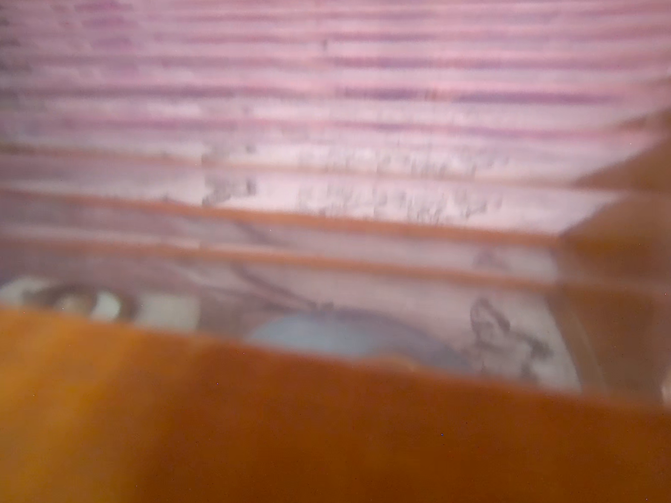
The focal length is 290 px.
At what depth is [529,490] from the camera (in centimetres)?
6.3

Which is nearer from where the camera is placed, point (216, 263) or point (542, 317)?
point (542, 317)

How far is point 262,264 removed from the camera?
0.700 feet

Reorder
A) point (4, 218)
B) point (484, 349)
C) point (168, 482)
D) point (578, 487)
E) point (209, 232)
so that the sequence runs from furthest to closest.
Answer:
1. point (4, 218)
2. point (209, 232)
3. point (484, 349)
4. point (578, 487)
5. point (168, 482)

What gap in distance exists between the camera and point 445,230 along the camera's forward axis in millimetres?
213

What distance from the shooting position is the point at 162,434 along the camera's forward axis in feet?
0.426

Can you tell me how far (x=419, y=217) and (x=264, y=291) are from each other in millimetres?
126

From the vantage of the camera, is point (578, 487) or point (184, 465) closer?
point (184, 465)

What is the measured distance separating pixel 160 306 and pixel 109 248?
0.075 m

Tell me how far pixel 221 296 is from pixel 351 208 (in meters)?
0.113

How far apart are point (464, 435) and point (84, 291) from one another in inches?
10.22

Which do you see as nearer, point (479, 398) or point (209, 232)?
point (479, 398)

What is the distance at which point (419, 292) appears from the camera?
19.0 cm

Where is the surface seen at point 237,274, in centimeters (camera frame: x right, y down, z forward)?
(-7.0, 1.5, 21.1)

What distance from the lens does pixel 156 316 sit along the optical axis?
198mm

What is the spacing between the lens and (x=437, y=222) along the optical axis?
0.216m

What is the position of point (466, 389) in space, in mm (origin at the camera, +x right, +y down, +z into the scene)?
(66, 65, 144)

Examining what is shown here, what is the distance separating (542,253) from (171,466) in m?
0.229

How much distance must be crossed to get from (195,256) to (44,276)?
4.52 inches

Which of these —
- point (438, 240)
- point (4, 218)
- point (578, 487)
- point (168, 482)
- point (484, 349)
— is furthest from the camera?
point (4, 218)

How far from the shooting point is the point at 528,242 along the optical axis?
0.663 ft

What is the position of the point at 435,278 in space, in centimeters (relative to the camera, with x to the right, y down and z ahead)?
(6.9, 1.7, 19.5)

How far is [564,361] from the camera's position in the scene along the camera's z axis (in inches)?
6.26
